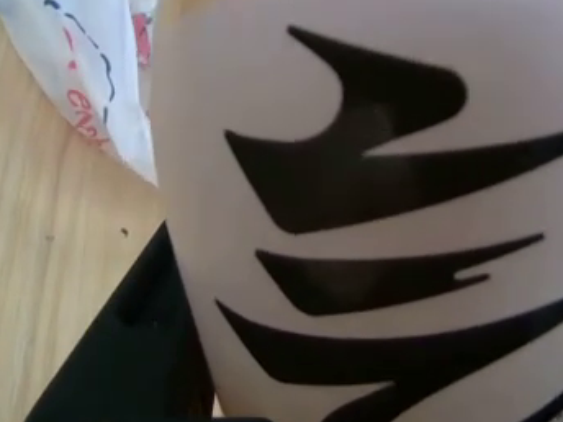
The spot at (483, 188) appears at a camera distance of 0.051 m.
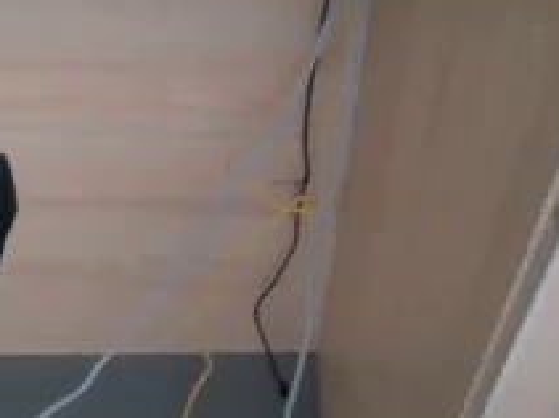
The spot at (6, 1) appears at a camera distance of 0.837 m.
